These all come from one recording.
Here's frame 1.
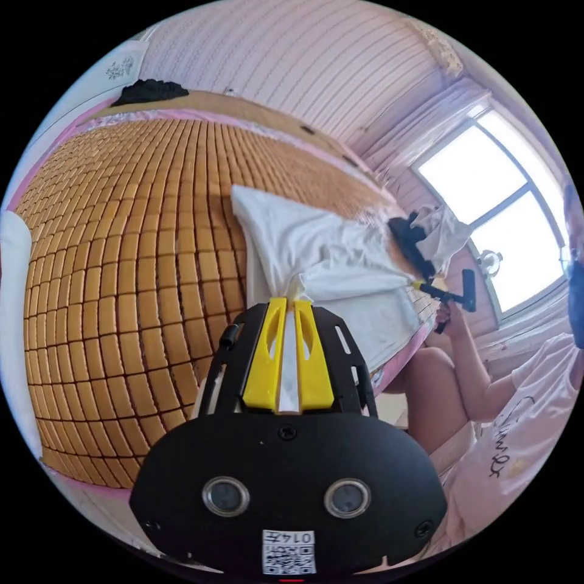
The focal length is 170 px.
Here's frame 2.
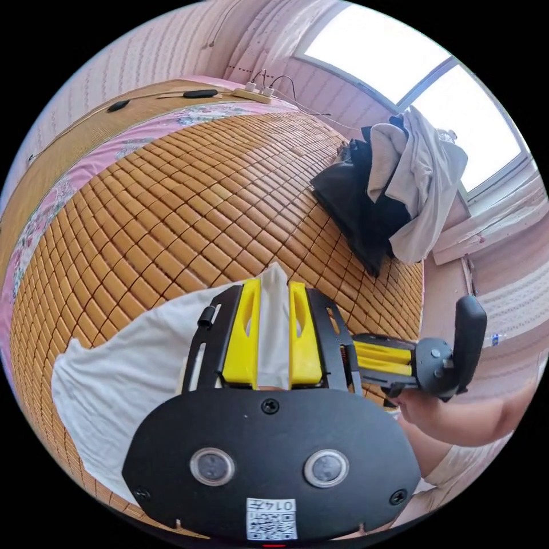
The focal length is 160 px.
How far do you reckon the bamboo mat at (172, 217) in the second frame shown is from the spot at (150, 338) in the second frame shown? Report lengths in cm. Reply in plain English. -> Straight-line distance, the bamboo mat at (172, 217) in the second frame shown to the spot at (150, 338) in the second frame shown: 16.7 centimeters.
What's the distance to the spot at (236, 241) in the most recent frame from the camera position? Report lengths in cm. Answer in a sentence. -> Relative to the camera, the spot at (236, 241) in the most recent frame sits at a depth of 22.5 centimeters.
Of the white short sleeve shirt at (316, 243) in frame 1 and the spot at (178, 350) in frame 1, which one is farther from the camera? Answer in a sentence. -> Of the spot at (178, 350) in frame 1 and the white short sleeve shirt at (316, 243) in frame 1, the more distant from the viewpoint is the white short sleeve shirt at (316, 243) in frame 1.
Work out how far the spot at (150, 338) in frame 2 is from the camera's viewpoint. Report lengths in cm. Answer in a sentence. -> The range from the camera to the spot at (150, 338) in frame 2 is 14.1 centimeters.
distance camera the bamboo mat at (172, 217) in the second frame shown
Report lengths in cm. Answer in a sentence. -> Along the camera's viewing axis, the bamboo mat at (172, 217) in the second frame shown is 19.6 centimeters out.
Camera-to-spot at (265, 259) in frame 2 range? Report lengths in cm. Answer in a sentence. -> The distance from the camera to the spot at (265, 259) in frame 2 comes out to 23.4 centimeters.
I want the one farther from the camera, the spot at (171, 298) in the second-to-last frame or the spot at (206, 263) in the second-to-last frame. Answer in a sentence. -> Measured from the camera, the farther of the spot at (171, 298) in the second-to-last frame and the spot at (206, 263) in the second-to-last frame is the spot at (206, 263) in the second-to-last frame.
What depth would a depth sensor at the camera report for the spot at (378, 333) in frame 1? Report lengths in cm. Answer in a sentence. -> Measured from the camera, the spot at (378, 333) in frame 1 is 29.8 centimeters away.
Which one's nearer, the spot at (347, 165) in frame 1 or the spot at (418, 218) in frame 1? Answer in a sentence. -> Of the spot at (347, 165) in frame 1 and the spot at (418, 218) in frame 1, the camera is closer to the spot at (418, 218) in frame 1.
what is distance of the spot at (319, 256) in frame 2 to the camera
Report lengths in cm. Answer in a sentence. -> Measured from the camera, the spot at (319, 256) in frame 2 is 27.4 centimeters away.
